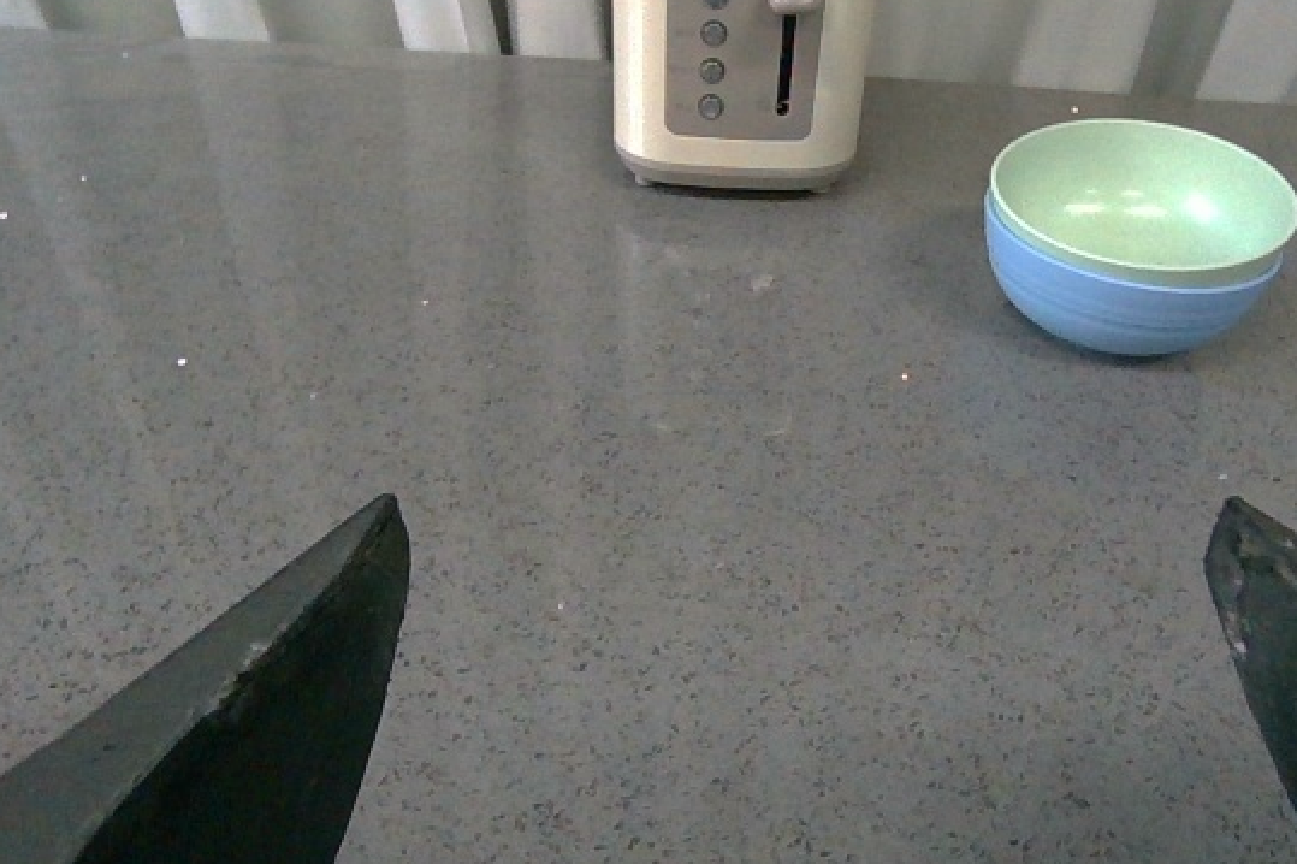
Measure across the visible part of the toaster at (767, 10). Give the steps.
True size ≈ 14.4 cm
Opposite edges: (611, 3), (873, 15)
Apparent size = √((873 − 611)² + (15 − 3)²) = 262 px
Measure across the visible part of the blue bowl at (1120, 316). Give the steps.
True size ≈ 11.0 cm
Opposite edges: (989, 262), (1243, 315)
Apparent size = √((1243 − 989)² + (315 − 262)²) = 259 px
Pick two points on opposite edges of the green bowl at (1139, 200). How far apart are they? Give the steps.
True size ≈ 13.2 cm
Opposite edges: (991, 170), (1293, 231)
Apparent size = √((1293 − 991)² + (231 − 170)²) = 308 px
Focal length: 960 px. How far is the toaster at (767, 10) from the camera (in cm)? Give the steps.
Depth = focal length × true size / apparent size = 960 × 14.4 / 262 = 52.8 cm
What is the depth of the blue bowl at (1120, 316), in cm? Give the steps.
Depth = focal length × true size / apparent size = 960 × 11.0 / 259 = 40.8 cm
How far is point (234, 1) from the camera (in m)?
0.794
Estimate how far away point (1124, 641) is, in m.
0.314
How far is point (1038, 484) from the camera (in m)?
0.377
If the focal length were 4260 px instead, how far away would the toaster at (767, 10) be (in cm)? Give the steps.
Depth = focal length × true size / apparent size = 4260 × 14.4 / 262 = 234.1 cm
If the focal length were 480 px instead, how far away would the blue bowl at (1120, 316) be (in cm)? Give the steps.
Depth = focal length × true size / apparent size = 480 × 11.0 / 259 = 20.4 cm
